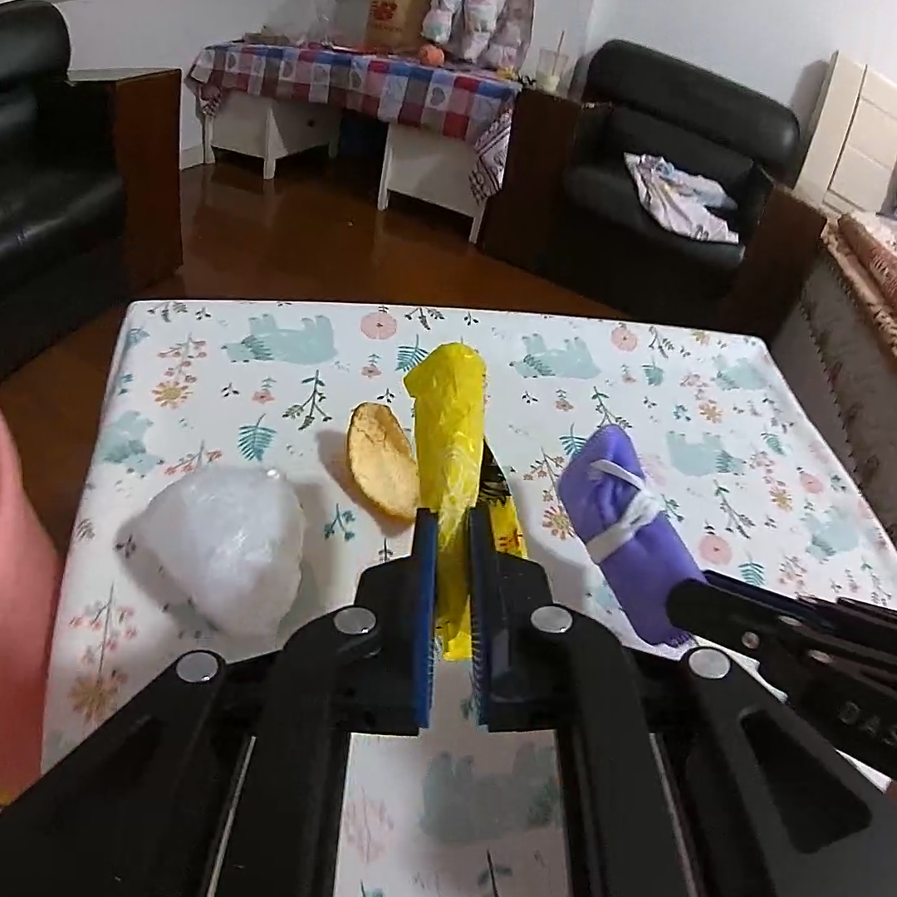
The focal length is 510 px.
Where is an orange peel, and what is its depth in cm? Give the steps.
Location: (378, 462)
Endpoints: (377, 403), (385, 516)
Size in pixels = sqrt((385 - 377)^2 + (516 - 403)^2) = 113 px
Real size ≈ 5.4 cm
Distance = focal length * real size / size in pixels = 510 * 5.4 / 113 = 24.4 cm
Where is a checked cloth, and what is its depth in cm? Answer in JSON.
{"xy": [358, 82], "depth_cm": 141.2}
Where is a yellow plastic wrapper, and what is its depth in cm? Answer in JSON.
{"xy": [448, 423], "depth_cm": 14.4}
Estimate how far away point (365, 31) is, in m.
1.608
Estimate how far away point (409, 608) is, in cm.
8.6
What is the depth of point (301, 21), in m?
1.500
